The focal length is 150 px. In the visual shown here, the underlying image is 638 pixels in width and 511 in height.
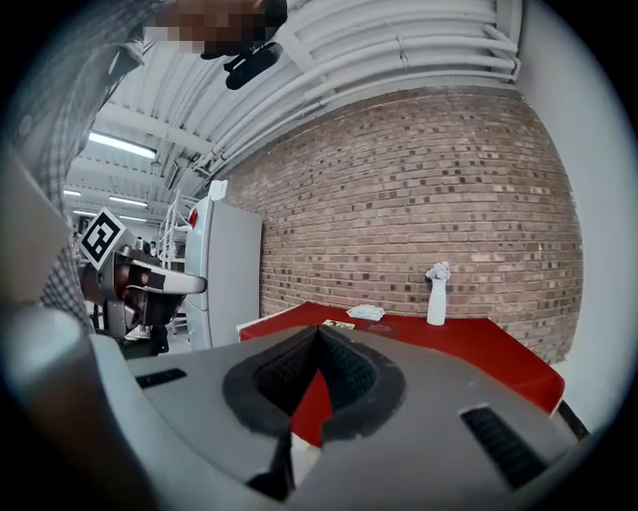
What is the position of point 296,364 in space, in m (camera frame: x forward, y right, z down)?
(0.076, -0.012, 0.065)

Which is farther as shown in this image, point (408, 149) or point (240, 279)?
point (240, 279)

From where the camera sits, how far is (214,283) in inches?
38.88

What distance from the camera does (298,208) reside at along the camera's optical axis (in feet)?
4.127

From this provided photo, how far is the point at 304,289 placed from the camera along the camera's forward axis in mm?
1176

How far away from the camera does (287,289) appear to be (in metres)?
1.263

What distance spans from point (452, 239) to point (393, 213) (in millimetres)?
384

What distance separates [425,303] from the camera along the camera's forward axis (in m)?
0.745

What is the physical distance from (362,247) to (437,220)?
490mm

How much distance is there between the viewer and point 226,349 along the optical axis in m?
0.061

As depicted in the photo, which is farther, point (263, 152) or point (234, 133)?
point (263, 152)

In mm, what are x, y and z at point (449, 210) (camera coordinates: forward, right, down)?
(701, 768, -255)

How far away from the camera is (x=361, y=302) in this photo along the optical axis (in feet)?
3.087

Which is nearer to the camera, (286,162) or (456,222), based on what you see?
(456,222)

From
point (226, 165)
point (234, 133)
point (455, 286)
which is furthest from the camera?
point (226, 165)

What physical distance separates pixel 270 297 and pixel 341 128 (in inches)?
65.99

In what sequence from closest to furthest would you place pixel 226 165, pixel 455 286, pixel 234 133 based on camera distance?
pixel 455 286 < pixel 234 133 < pixel 226 165

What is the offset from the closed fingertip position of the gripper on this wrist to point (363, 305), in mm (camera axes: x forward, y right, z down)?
(733, 275, 255)

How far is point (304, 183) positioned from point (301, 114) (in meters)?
0.765

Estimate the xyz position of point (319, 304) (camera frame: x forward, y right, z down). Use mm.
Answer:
(1075, 13, 378)

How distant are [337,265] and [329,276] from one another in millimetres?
101

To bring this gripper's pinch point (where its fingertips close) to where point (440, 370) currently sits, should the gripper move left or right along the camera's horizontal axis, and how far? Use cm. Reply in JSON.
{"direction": "right", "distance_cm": 5.6}

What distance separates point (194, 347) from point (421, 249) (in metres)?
1.987

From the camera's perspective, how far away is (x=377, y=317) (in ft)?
2.429

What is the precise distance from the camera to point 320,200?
1.151 metres

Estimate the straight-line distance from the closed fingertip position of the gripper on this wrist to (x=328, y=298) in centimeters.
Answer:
99.8

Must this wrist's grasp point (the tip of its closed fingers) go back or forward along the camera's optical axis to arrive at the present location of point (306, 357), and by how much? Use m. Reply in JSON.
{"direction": "back", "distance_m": 0.019}
